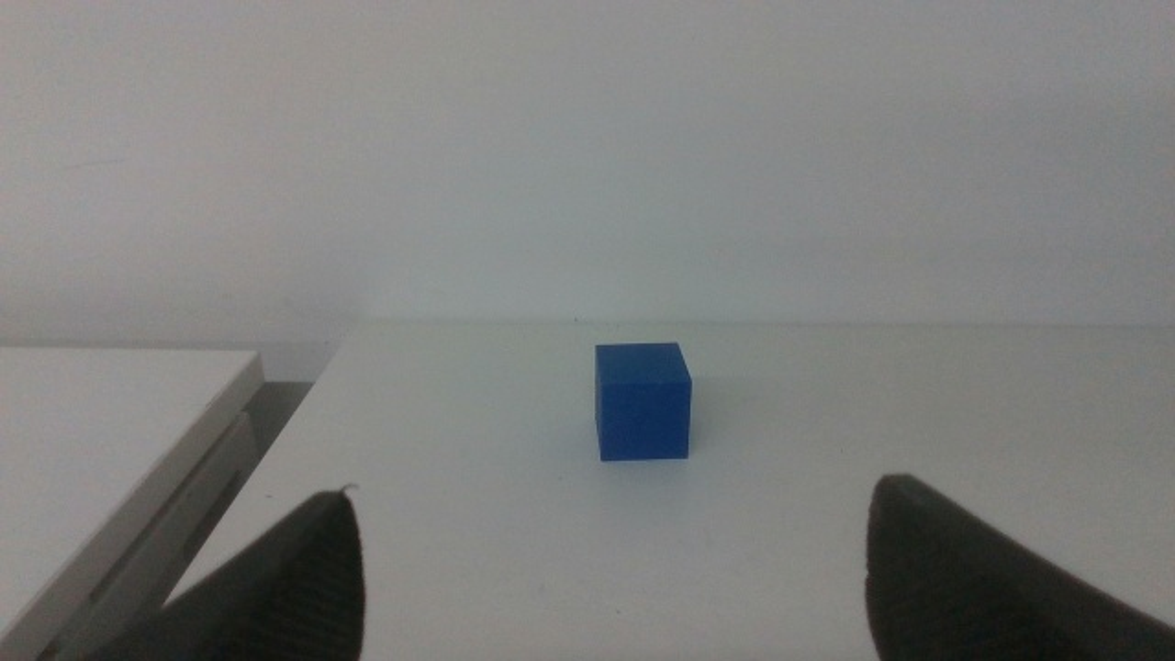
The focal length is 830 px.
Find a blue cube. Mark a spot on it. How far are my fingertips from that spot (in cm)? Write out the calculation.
Where the fingertips would meet: at (614, 547), depth: about 11.9 cm
Blue cube: at (643, 375), depth: about 44.7 cm
Ahead = object depth - fingertip depth = 44.7 - 11.9 = 32.8 cm
Right of the fingertips: about 2.7 cm
Down from the fingertips: about -0.7 cm
Distance = sqrt(ahead^2 + right^2 + down^2) = sqrt(32.8^2 + 2.7^2 + (-0.7)^2) = 32.9 cm
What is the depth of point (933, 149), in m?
0.575
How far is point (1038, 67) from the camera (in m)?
0.550
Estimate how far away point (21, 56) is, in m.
0.559
